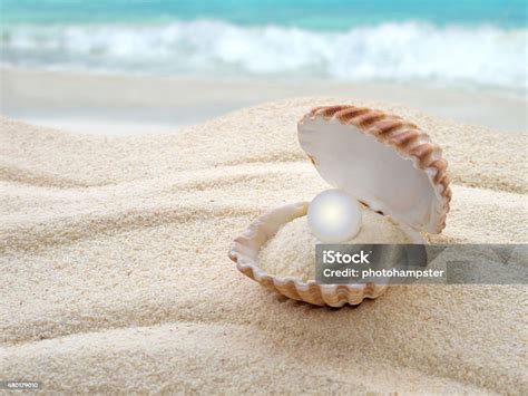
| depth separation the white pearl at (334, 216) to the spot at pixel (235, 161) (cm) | 12.3 |
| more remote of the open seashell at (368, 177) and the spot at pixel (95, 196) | spot at pixel (95, 196) |
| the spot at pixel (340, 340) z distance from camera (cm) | 35.7 |
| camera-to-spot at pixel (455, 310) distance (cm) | 37.3 |
